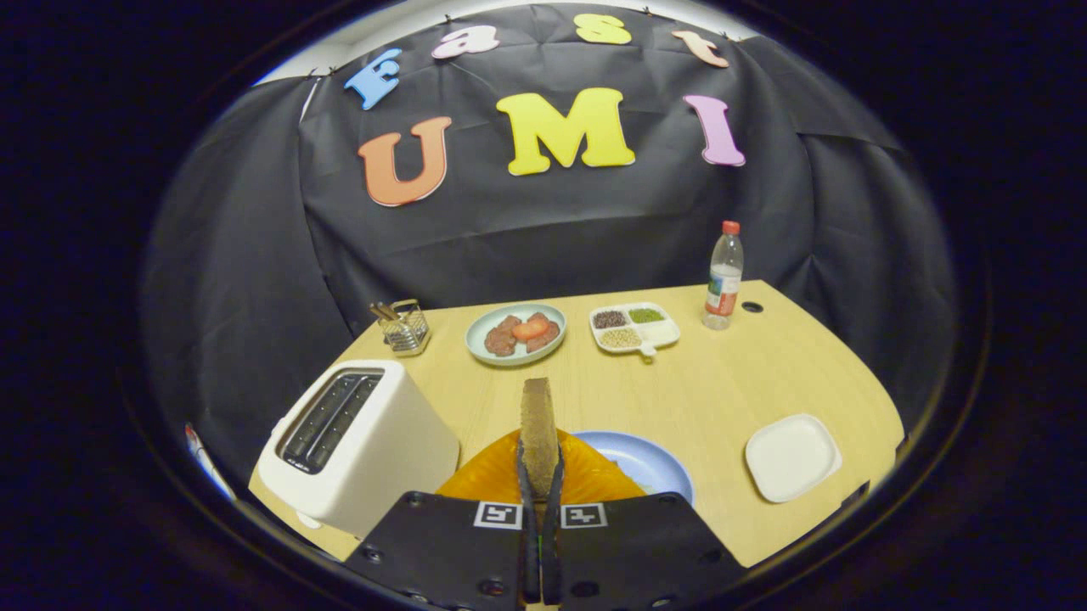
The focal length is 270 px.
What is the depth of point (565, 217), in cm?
71.0
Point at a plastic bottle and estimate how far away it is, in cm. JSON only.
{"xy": [726, 261], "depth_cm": 40.8}
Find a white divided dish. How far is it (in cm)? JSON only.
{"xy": [658, 333], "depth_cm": 47.4}
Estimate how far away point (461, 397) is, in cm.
39.3
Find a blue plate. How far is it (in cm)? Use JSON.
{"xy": [650, 465], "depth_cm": 23.4}
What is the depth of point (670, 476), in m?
0.211
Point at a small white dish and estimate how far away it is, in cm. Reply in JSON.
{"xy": [522, 311], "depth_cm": 60.9}
